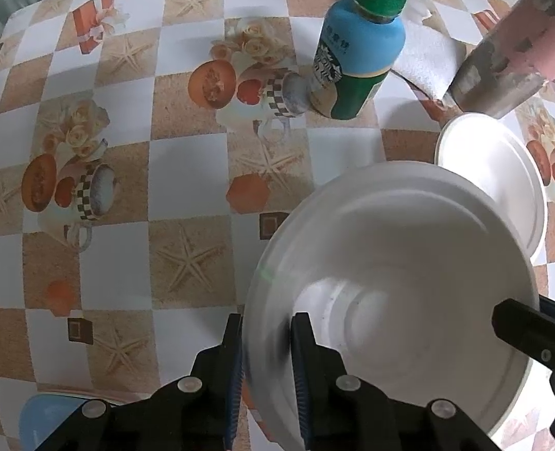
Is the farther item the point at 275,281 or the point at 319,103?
the point at 319,103

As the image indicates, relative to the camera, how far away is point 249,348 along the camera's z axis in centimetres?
10.1

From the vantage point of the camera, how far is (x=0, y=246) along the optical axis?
202 mm

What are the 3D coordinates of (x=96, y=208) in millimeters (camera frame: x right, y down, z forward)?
(-143, -15, 220)

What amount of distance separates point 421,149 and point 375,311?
0.561 ft

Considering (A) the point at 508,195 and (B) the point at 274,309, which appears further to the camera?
(A) the point at 508,195

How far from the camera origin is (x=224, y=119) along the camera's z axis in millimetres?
240

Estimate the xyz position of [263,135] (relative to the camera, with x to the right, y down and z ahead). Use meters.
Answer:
(-0.010, -0.070, 0.240)

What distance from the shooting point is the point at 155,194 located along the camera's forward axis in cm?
22.5

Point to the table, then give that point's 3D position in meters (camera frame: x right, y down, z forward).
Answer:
[120, 201], at (-0.121, -0.020, 0.222)

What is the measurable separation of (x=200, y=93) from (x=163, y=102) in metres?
0.032

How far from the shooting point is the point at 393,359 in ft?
0.452

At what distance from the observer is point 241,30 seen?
257mm

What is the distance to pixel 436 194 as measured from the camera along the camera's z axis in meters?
0.120

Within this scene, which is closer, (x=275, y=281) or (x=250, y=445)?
(x=275, y=281)

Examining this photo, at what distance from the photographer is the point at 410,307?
14.1cm

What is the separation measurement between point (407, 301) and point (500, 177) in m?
0.194

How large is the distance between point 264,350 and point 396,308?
0.074 metres
